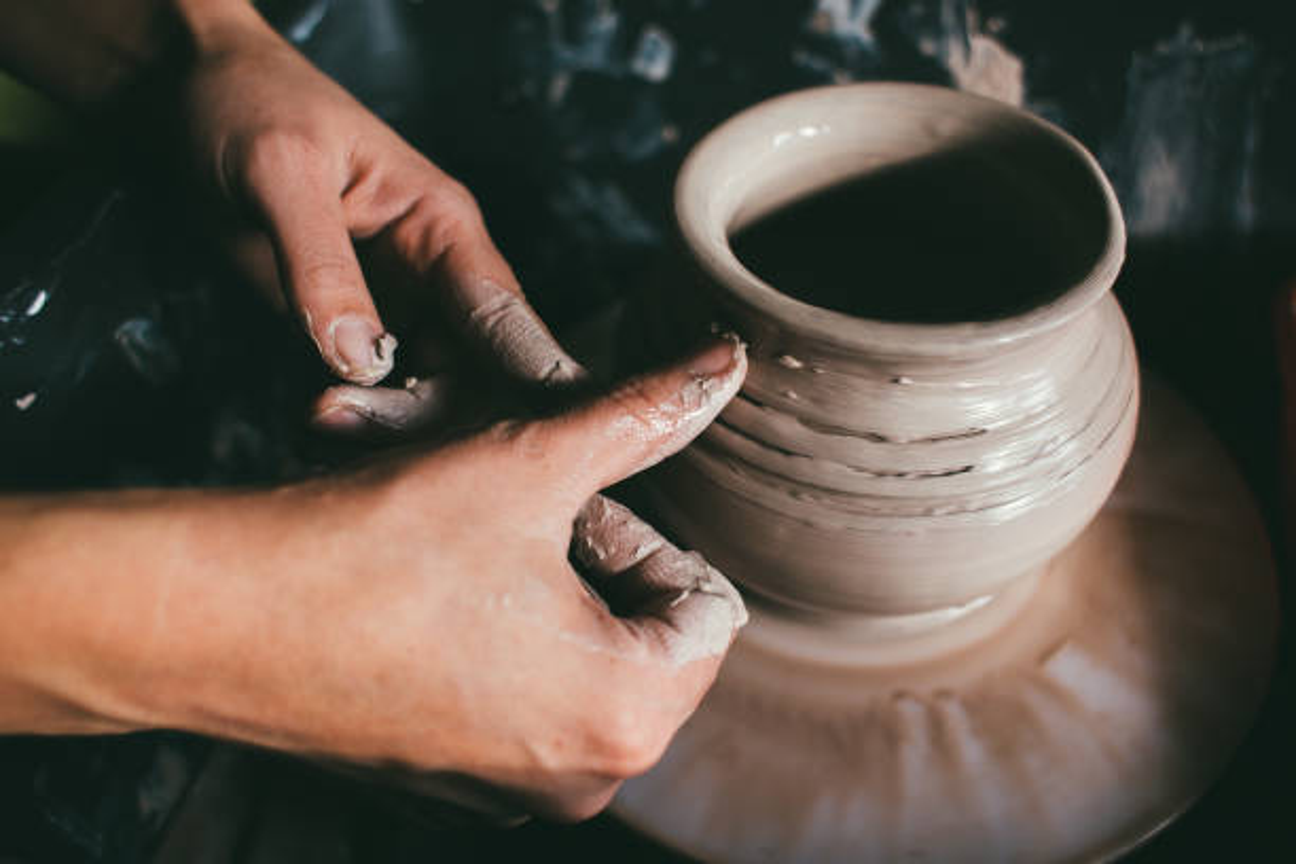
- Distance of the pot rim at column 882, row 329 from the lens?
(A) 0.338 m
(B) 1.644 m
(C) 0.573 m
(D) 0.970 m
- A
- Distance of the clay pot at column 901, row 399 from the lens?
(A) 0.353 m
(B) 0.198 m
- A
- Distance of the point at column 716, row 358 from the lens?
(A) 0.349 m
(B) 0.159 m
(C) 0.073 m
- A
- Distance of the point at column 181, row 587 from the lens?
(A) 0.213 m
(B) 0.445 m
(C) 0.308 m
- C
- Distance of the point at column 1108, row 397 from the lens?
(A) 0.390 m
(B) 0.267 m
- A
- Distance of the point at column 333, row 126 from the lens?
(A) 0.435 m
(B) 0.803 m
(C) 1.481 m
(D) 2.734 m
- A
